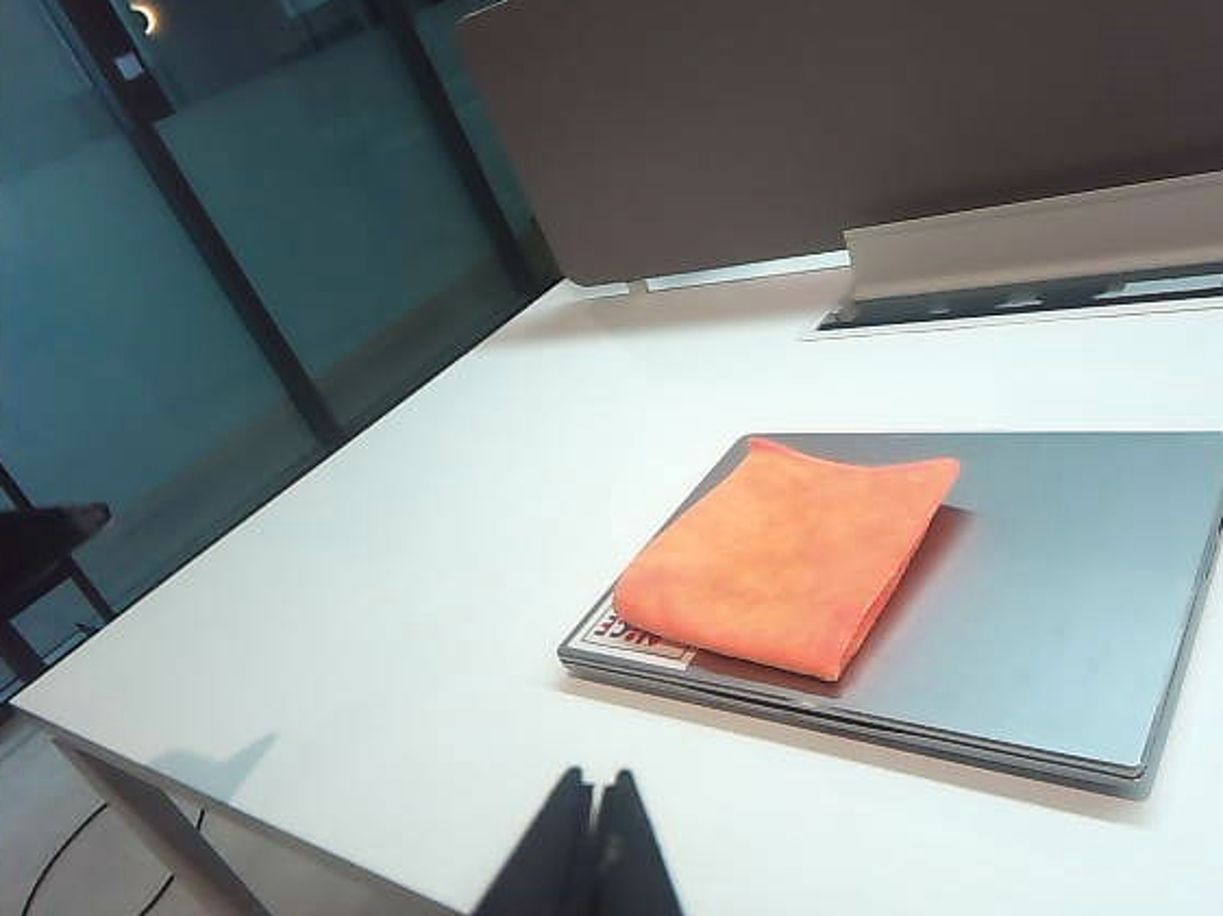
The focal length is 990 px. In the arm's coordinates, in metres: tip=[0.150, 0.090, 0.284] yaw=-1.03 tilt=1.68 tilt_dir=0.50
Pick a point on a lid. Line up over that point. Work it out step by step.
Lid: at (1052, 584)
Going straight down, the gripper lands: below the image
Error right in the image ≈ 0.098 m
Error up in the image ≈ 0.332 m
Image right, in the arm's axes = (cos(yaw), sin(yaw)) = (cos(-1.03), sin(-1.03)) = (0.515, -0.857)
Image up, in the arm's axes = (-sin(yaw), cos(yaw)) = (0.857, 0.515)
Move = error right × image right + error up × image up = 0.098 × (0.515, -0.857) + 0.332 × (0.857, 0.515) = (0.335, 0.087) m
Target = tip + move = (0.150, 0.090) + (0.335, 0.087) = (0.485, 0.177) m
Distance to move = √(0.335² + 0.087²) = 0.346 m
Lined up to begin with (within 0.02 m)? 0.346 ≥ 0.02, so no
